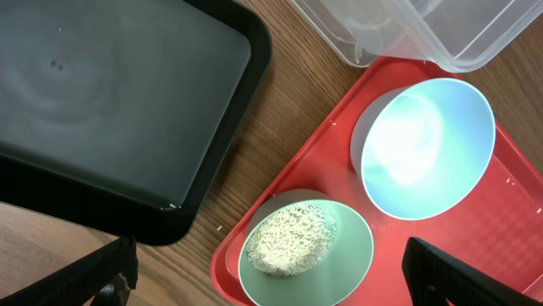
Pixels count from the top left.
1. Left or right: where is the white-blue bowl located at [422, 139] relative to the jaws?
right
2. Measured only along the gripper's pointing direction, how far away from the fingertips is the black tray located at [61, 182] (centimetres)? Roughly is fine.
roughly 12 centimeters
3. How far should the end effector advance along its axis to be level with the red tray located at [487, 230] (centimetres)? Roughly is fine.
roughly 18 centimeters
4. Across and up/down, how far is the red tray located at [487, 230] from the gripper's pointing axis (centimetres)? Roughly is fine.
25 centimeters right, then 15 centimeters down
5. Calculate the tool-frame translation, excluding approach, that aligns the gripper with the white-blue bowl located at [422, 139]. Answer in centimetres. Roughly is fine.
15 centimeters right, then 3 centimeters down
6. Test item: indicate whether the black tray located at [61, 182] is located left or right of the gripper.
left
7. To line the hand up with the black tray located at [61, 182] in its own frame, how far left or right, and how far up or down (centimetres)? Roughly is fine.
17 centimeters left, then 5 centimeters down
